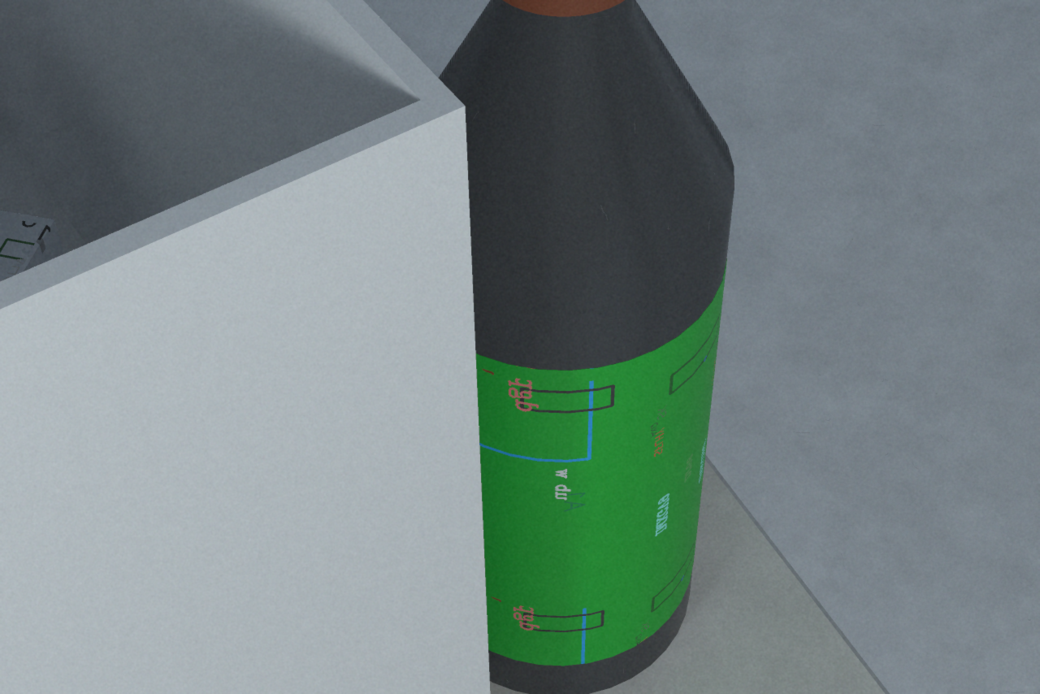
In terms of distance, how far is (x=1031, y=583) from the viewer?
1.409 metres

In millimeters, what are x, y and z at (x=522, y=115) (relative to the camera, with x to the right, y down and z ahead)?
(1, -42, 329)

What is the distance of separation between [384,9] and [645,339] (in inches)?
62.20

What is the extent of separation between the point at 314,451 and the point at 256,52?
76 mm

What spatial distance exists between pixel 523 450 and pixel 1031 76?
1.546 m

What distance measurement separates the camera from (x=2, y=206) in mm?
565

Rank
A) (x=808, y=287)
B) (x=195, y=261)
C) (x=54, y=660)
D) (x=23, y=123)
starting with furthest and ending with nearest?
(x=808, y=287) → (x=23, y=123) → (x=54, y=660) → (x=195, y=261)

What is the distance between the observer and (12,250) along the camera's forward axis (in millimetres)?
449

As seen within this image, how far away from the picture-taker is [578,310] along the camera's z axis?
344 mm

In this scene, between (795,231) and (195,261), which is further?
(795,231)

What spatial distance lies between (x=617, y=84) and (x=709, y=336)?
0.070 m

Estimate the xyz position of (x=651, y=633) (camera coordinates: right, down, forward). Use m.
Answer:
(0.032, 0.071, 0.445)

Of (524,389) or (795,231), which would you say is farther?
(795,231)

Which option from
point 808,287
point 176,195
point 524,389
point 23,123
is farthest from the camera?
point 808,287

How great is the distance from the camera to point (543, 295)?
0.341 meters

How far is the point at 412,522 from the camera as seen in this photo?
0.332m

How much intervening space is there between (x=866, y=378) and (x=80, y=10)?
1195 mm

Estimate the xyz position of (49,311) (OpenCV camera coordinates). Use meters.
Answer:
(-0.064, -0.005, 0.247)

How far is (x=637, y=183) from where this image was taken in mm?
336

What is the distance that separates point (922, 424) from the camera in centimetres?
151.4

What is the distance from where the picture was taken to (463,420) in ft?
1.051

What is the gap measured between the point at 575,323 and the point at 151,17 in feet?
0.371
